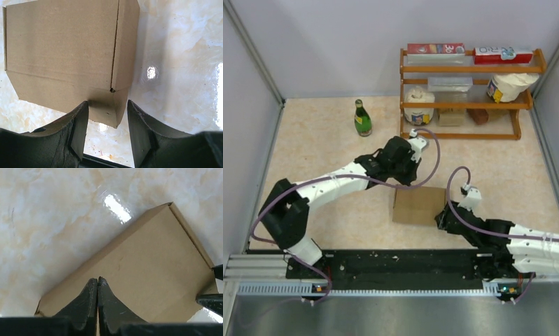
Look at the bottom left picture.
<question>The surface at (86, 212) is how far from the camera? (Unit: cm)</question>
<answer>25.0 cm</answer>
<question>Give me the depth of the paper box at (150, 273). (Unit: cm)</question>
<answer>21.9 cm</answer>
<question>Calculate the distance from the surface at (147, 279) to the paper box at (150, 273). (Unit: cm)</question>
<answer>0.7 cm</answer>
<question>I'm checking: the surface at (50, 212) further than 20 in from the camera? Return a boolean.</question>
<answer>false</answer>
